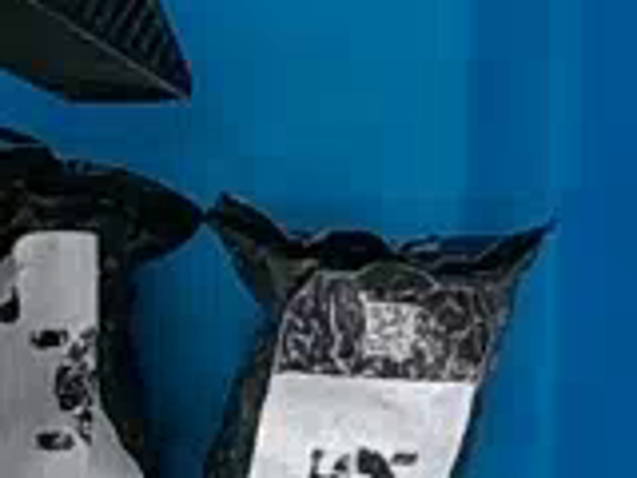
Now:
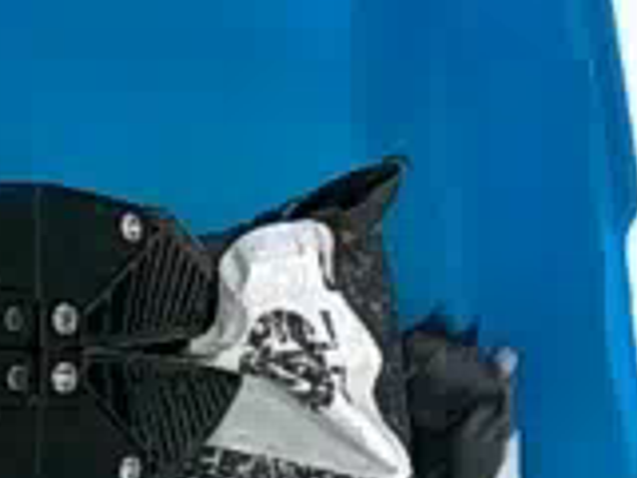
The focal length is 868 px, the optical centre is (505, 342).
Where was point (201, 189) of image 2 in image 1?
out of view
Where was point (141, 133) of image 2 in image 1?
out of view
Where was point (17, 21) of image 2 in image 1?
out of view
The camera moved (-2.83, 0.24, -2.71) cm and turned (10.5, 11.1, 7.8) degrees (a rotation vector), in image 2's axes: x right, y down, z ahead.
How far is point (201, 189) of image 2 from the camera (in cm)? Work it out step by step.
In image 1: out of view, so can't triangulate
Estimated depth ≈ 27.3 cm
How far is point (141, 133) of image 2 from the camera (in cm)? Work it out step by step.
In image 1: out of view, so can't triangulate
Estimated depth ≈ 26.3 cm
